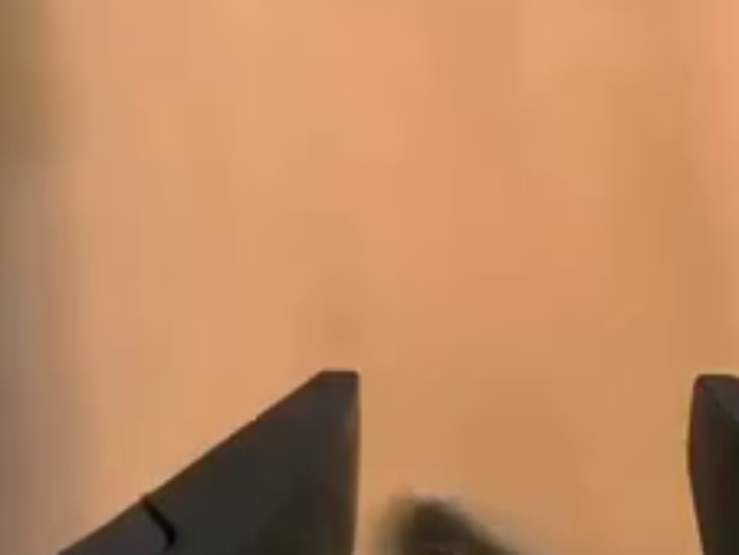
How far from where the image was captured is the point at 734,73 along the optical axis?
1.025 feet

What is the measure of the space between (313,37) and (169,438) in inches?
4.88

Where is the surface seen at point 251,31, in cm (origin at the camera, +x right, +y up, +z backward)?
(-3.5, 7.4, -31.6)

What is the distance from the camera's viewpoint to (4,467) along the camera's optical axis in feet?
1.010

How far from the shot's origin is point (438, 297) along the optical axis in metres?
0.309

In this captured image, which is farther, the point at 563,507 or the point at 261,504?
the point at 563,507

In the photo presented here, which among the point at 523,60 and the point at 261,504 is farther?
the point at 523,60

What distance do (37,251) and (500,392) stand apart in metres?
0.140

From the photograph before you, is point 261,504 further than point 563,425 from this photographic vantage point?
No

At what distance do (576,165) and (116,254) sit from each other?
0.449ft

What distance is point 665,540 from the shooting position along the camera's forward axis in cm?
30.3

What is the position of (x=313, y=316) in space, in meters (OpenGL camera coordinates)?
(-0.016, -0.011, -0.310)

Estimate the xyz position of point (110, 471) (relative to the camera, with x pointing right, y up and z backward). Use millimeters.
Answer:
(-73, -54, -307)

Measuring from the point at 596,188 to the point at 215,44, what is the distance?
0.396 feet

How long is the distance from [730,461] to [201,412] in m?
0.231

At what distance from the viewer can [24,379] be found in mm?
310

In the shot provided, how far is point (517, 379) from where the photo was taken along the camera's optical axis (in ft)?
1.008

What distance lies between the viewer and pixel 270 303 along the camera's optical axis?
310 millimetres

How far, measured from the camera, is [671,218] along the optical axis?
310 mm

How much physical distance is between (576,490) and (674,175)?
9.7cm

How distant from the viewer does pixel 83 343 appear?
1.017 feet
